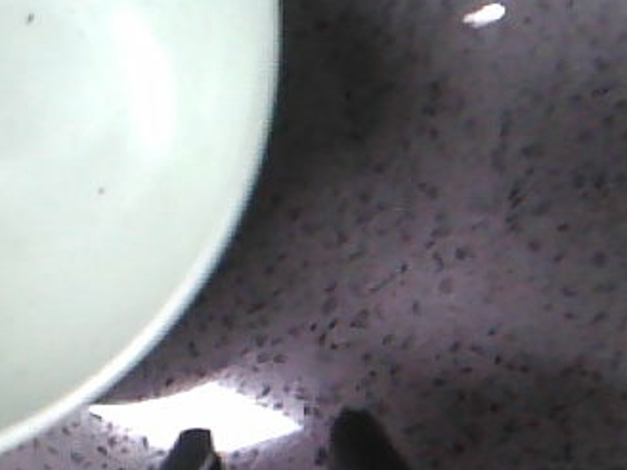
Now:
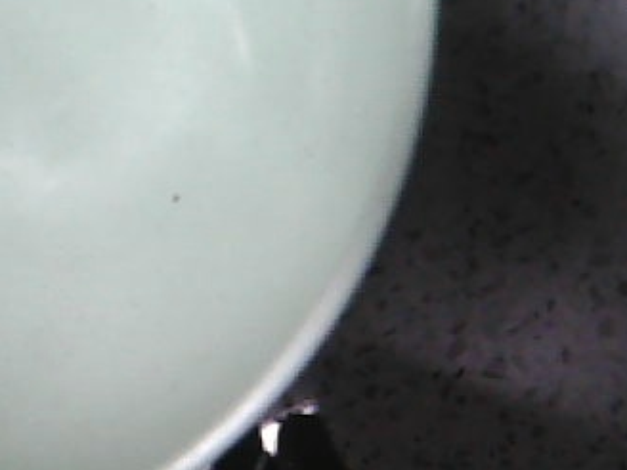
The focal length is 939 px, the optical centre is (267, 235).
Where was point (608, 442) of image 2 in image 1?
[449, 376]
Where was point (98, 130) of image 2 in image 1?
[35, 133]
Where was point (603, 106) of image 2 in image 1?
[442, 109]
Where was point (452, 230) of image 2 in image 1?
[325, 210]
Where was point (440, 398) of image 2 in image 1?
[317, 346]
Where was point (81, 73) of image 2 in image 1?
[20, 86]
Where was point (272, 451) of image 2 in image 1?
on the gripper
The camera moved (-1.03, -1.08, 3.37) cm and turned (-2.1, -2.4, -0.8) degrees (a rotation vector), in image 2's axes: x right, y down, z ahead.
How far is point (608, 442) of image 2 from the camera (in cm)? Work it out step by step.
In image 1: (449, 376)
Lens distortion: small
With the camera's turn undone = (449, 376) rotated by (2.1, 2.4, 0.8) degrees = (487, 345)
Disparity in x = 487 − 608 = -121 px
Pixels from centre = 487 − 267 = 220 px
Depth = (focal length × move right − pixels from centre × move ahead) ÷ disparity = (939 × (-1.03) − 220 × 3.37) ÷ (-121) = (-967.17 − 741.4) ÷ (-121) = -1708.57 ÷ (-121) = 14.1 cm
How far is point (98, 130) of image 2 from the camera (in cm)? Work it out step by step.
In image 1: (35, 133)
Lens distortion: small
With the camera's turn undone = (35, 133) rotated by (2.1, 2.4, 0.8) degrees = (77, 96)
Disparity in y = 96 − 130 = -34 px
Pixels from centre = 96 − 235 = -139 px
Depth = (focal length × move down − pixels from centre × move ahead) ÷ disparity = (939 × (-1.08) − (-139) × 3.37) ÷ (-34) = (-1014.12 − (-468.43)) ÷ (-34) = -545.69 ÷ (-34) = 16.0 cm
